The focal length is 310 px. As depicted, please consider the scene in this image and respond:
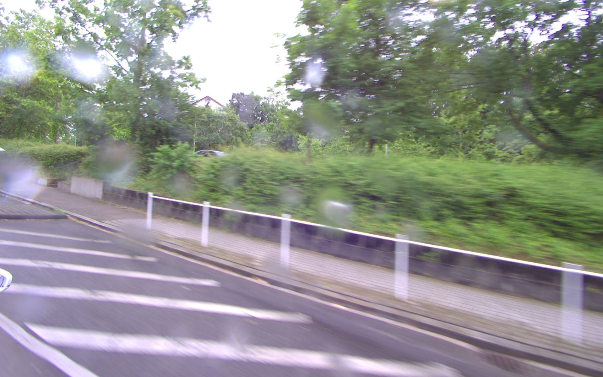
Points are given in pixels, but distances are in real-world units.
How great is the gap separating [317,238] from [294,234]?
0.62m

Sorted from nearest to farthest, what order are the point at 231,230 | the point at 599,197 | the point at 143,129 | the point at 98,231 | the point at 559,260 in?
the point at 559,260 < the point at 599,197 < the point at 98,231 < the point at 231,230 < the point at 143,129

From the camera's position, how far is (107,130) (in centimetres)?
1355

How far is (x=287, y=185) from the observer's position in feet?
27.8

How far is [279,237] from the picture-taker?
789 cm

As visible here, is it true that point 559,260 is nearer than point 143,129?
Yes

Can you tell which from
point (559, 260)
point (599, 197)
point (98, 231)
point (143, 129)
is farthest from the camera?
point (143, 129)

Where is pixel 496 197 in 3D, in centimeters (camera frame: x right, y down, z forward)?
(409, 0, 655)

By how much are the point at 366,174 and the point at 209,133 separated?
44189mm

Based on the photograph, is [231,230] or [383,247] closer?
[383,247]

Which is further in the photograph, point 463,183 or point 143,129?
point 143,129

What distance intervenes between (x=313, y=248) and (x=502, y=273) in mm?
3840

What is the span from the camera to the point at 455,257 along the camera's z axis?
609 centimetres

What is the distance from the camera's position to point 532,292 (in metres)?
5.65

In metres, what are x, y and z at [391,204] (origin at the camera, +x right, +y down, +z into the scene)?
(2.07, 0.17, 7.29)

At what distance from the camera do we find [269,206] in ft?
28.0

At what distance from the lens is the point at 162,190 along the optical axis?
11.0 metres

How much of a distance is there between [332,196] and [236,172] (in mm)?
3329

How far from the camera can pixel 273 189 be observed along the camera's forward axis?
847 centimetres

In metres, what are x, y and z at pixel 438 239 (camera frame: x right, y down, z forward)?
(2.84, 0.86, 6.48)

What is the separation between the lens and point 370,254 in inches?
266

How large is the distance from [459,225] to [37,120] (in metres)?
37.4

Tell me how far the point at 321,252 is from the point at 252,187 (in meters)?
2.84
